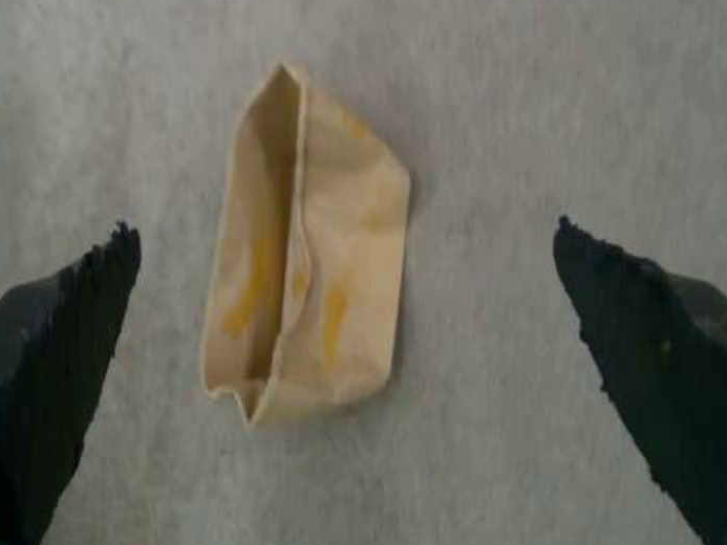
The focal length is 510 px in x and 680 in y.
From where this photo was taken, how far away is the surface at x=422, y=483?
=> Approximately 33.4 cm
What's the depth of the crumpled brown paper bag located at x=308, y=258 in this frame?
=> Approximately 34.8 cm
Can you measure the surface at x=519, y=123 to the crumpled brown paper bag located at x=308, y=258?
=> Approximately 14.8 cm
The surface at x=76, y=5 vs the surface at x=509, y=405: how much deeper into the scene is the first?
=> Approximately 17.0 cm
Work out how far the surface at x=519, y=123 is from the camera's viewpoint.
=> Approximately 31.9 cm
please estimate depth for the surface at x=321, y=483
=> Approximately 36.1 cm
